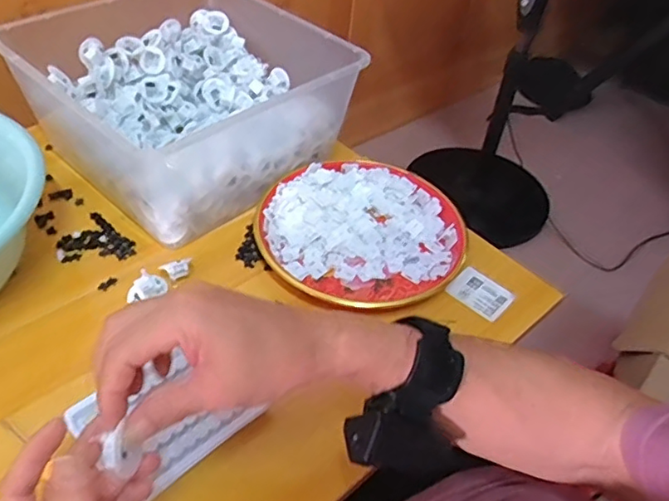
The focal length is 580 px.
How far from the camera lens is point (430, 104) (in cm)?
167.3

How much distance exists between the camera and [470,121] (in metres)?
1.52

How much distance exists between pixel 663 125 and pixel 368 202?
117.4cm

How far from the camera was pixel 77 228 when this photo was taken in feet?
1.95

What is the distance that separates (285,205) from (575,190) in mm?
1028

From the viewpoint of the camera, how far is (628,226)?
1404 mm

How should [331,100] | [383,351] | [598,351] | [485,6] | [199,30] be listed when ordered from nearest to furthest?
[383,351], [331,100], [199,30], [598,351], [485,6]

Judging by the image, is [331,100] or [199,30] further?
[199,30]

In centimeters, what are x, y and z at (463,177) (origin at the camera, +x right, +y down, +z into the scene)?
(33.5, -18.8, 149.9)

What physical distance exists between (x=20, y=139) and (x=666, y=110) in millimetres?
1511

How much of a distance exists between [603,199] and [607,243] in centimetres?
11.3

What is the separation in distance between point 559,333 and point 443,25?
80.0cm

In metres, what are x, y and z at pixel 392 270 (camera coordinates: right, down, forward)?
(0.059, 0.021, 0.591)

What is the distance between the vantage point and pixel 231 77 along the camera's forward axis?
0.72 m

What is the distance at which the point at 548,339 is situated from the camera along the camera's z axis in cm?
122.9

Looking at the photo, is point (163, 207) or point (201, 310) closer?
point (201, 310)

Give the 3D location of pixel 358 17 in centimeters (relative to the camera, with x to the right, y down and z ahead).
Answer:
(6.1, -59.9, 148.2)

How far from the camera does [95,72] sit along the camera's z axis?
2.164ft

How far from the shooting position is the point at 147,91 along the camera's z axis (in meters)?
0.68

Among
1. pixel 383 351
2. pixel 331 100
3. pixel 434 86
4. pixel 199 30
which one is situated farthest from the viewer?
pixel 434 86

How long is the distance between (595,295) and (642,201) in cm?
34.9

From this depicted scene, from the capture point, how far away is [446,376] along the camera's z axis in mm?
363

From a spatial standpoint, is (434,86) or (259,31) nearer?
(259,31)
